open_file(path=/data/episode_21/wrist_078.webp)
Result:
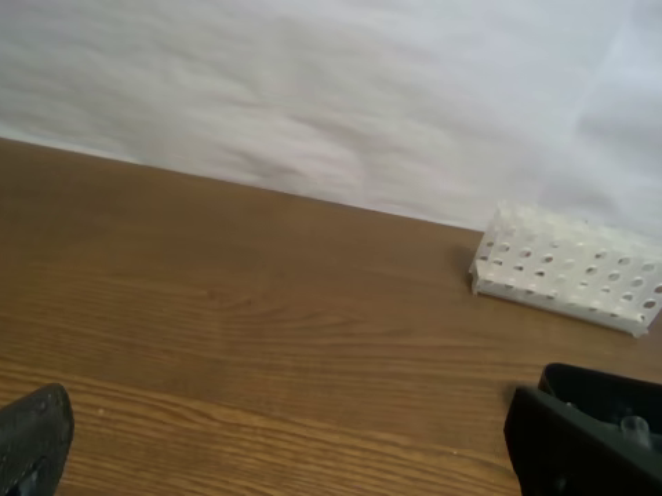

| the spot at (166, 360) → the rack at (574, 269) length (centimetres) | 41 |
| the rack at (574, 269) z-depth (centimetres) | 48 |
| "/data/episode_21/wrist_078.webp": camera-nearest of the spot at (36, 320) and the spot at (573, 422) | spot at (573, 422) |
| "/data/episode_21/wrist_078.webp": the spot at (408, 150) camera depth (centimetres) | 61 |
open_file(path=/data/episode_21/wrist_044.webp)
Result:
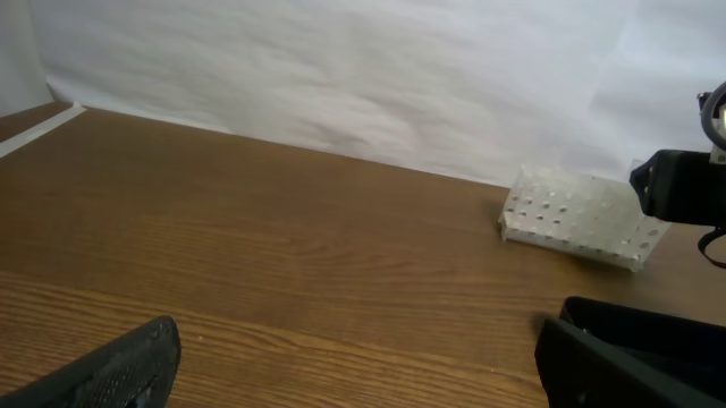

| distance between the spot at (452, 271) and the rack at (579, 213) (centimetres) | 18 |
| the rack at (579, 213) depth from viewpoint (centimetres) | 45 |
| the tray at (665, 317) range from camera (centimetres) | 33 |
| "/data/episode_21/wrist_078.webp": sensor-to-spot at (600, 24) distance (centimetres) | 54 |
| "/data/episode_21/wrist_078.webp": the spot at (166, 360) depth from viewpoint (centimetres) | 33 |
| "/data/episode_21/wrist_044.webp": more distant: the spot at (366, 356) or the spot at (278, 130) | spot at (278, 130) |
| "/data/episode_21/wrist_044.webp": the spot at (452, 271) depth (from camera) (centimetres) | 42 |
